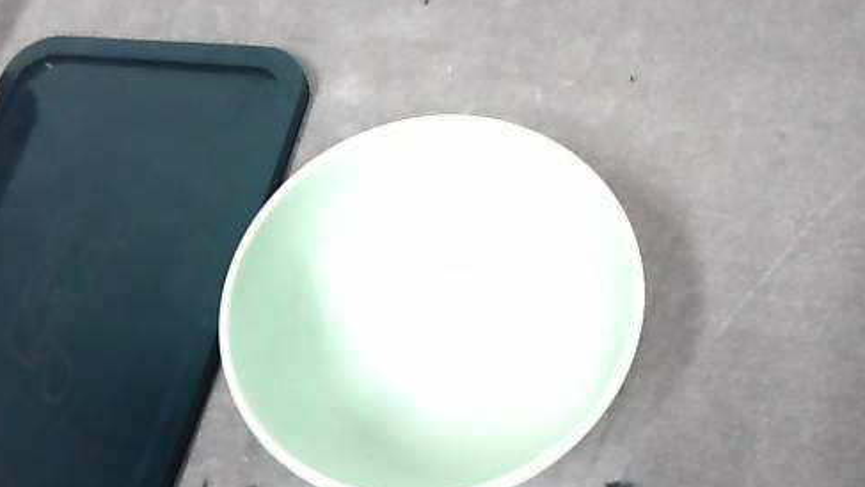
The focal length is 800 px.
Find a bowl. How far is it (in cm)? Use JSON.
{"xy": [434, 304], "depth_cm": 31.6}
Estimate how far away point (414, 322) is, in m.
0.314
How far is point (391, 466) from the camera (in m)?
0.272
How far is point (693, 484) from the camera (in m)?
0.268
